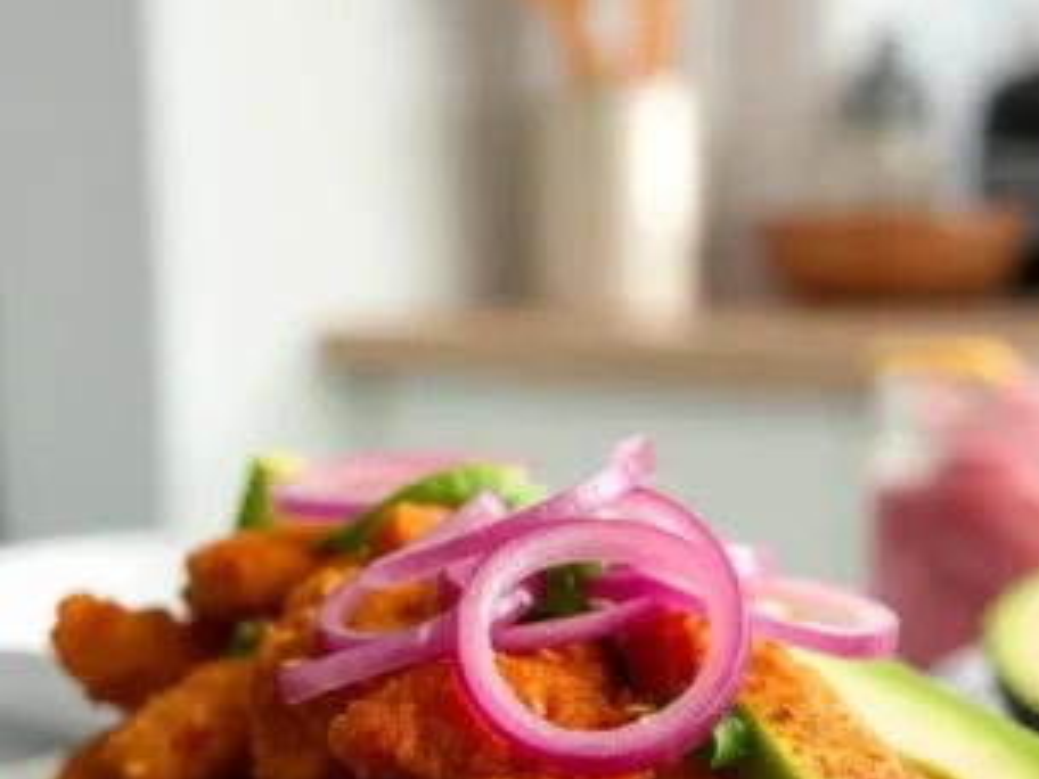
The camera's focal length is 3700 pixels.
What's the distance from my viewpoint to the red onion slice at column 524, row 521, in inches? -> I'd estimate 25.2 in.
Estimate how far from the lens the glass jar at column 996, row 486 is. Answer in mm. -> The glass jar at column 996, row 486 sits about 1151 mm away.
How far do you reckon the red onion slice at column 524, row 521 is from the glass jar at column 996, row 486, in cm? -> Looks like 52.9 cm.
